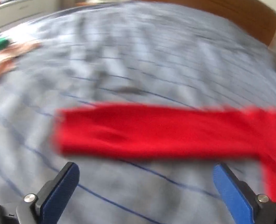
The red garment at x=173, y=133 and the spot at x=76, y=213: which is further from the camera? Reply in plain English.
Probably the red garment at x=173, y=133.
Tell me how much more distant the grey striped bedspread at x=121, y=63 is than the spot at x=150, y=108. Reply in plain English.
It's 10.9 centimetres farther away.
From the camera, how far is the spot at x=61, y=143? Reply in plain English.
Roughly 16.8 centimetres from the viewpoint.
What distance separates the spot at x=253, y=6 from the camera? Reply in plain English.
It's roughly 109.0 centimetres from the lens.
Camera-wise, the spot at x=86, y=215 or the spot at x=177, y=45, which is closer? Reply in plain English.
That would be the spot at x=86, y=215.
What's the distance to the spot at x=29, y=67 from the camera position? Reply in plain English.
It's about 26.5 centimetres away.
